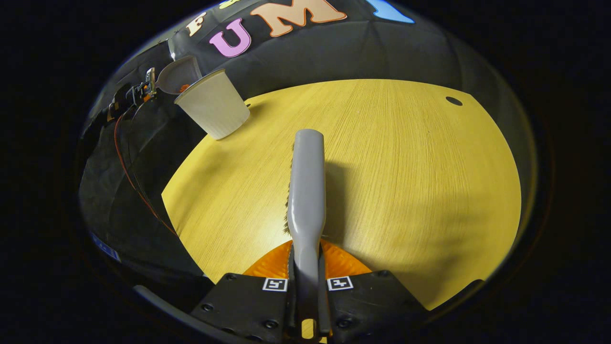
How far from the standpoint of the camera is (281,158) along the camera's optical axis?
21.8cm

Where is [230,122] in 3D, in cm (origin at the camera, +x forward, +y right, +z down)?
(31.8, -18.4, -14.8)

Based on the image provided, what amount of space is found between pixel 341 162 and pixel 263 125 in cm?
21.1

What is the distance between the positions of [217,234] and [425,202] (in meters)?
0.257

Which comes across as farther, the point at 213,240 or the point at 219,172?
the point at 219,172

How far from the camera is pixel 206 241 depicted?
6.81 inches

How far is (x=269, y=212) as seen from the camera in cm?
16.9

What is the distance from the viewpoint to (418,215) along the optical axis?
0.365 feet

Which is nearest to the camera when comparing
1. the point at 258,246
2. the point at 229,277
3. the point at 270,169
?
the point at 229,277

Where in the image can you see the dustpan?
(179, 76)

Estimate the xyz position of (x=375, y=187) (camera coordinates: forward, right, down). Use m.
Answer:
(0.145, 0.070, 0.014)

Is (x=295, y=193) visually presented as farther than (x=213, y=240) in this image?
No

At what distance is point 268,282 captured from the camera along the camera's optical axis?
62mm

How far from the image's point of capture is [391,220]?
4.72 inches

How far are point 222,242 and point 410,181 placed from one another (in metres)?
0.242

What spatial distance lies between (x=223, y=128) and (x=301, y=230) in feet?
1.134

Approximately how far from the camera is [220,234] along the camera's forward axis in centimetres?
17.2

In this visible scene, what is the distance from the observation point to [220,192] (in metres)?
0.223

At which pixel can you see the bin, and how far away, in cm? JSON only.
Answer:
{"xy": [214, 111], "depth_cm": 27.1}
